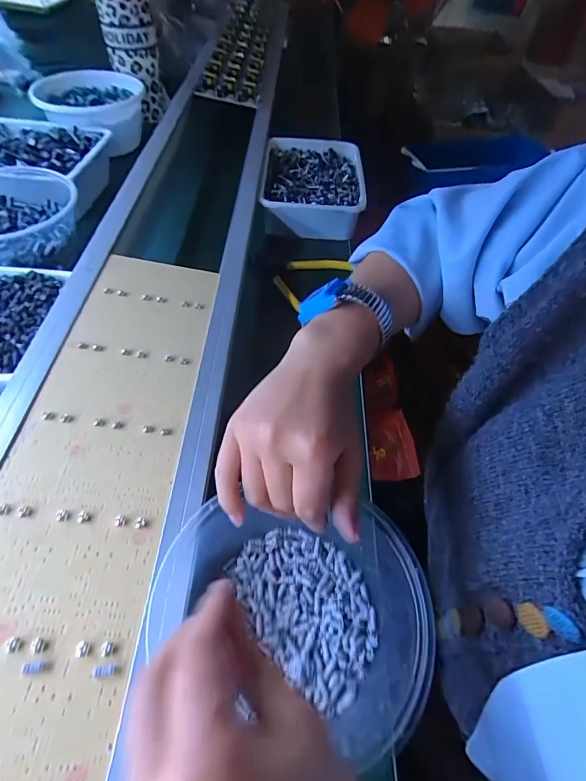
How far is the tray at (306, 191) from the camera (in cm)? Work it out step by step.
Edges: (259, 196), (366, 195)
True size ≈ 15.6 cm
Size in pixels = √((366 - 259)² + (196 - 195)²) = 107 px
Focal length ≈ 410 px
Depth = focal length × true size / size in pixels = 410 × 15.6 / 107 = 59.8 cm
